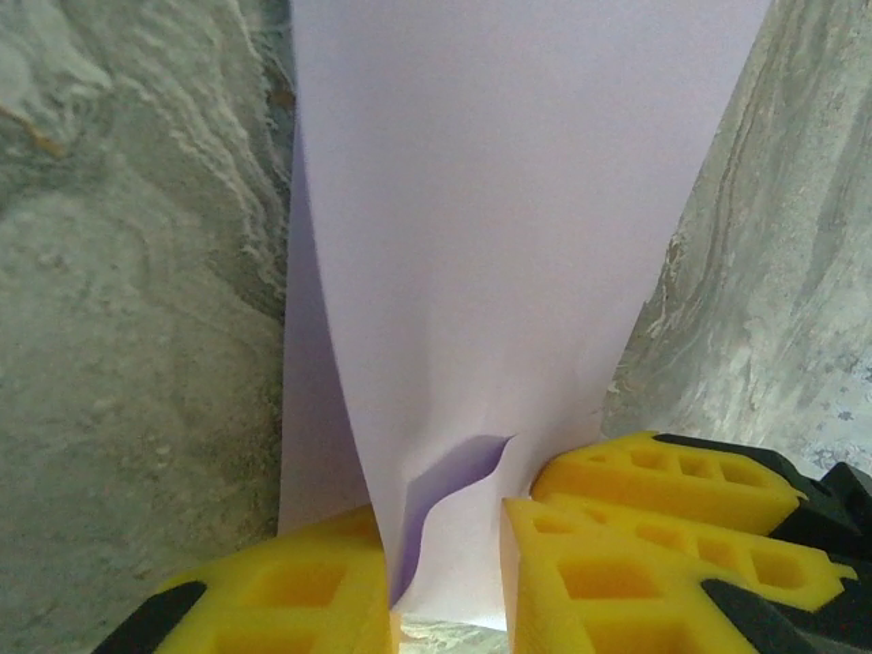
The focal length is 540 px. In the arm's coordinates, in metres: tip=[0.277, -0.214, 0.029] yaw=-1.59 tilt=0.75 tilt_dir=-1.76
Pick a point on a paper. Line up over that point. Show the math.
Paper: pixel (500, 153)
Spot straight below the gripper: (397, 479)
Error right in the picture ≈ 0.024 m
Error up in the picture ≈ 0.056 m
Picture right, in the arm's axes = (cos(yaw), sin(yaw)) = (cos(-1.59), sin(-1.59)) = (-0.019, -1.000)
Picture up, in the arm's axes = (-sin(yaw), cos(yaw)) = (1.000, -0.019)
Move = error right × picture right + error up × picture up = 0.024 × (-0.019, -1.000) + 0.056 × (1.000, -0.019) = (0.056, -0.025) m
Target = tip + move = (0.277, -0.214) + (0.056, -0.025) = (0.333, -0.239) m
Distance to move = √(0.056² + (-0.025)²) = 0.061 m
Lined up already (within 0.02 m)? 0.061 ≥ 0.02, so no
